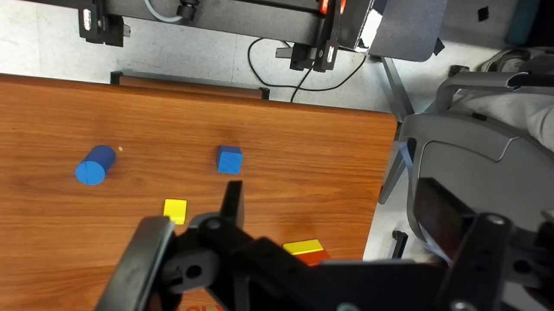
Point to the grey chair. -> (476, 142)
